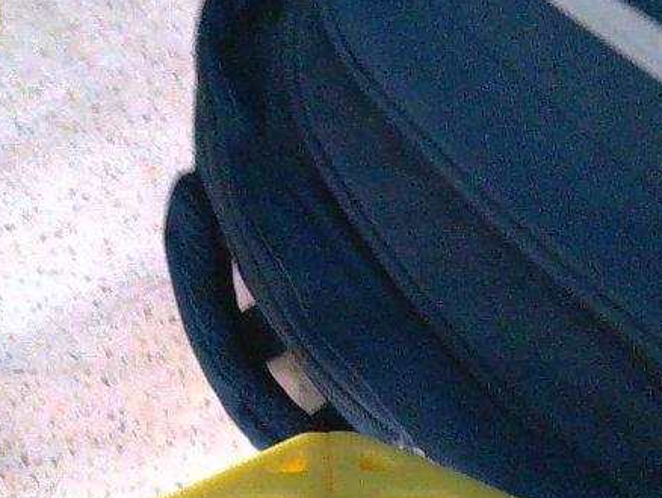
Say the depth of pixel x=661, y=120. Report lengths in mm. about 146 mm
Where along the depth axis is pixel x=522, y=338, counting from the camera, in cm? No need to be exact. about 15 cm
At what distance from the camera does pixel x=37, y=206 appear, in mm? about 310 mm
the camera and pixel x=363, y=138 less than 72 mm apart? no
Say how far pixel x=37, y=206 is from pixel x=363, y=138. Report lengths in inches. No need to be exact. about 8 in
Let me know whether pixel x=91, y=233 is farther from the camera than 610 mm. no
